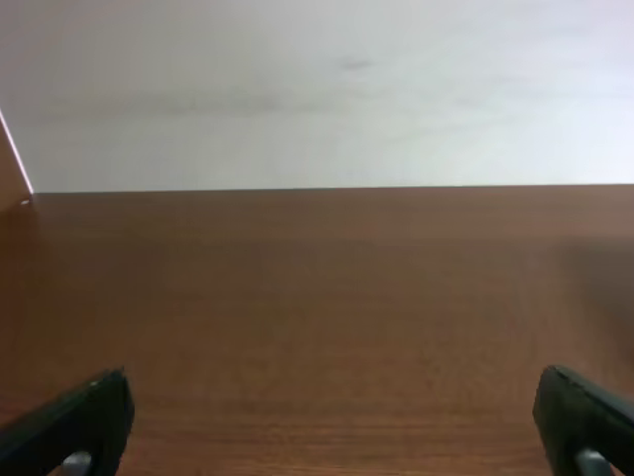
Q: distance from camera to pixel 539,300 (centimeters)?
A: About 37.5 cm.
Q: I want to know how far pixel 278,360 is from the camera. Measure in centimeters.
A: About 34.2 cm.
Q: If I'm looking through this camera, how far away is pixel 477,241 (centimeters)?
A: About 47.1 cm.
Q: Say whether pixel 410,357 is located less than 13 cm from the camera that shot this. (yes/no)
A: No.
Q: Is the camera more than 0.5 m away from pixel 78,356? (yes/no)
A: No.
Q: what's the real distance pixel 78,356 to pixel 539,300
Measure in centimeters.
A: About 40.2 cm.
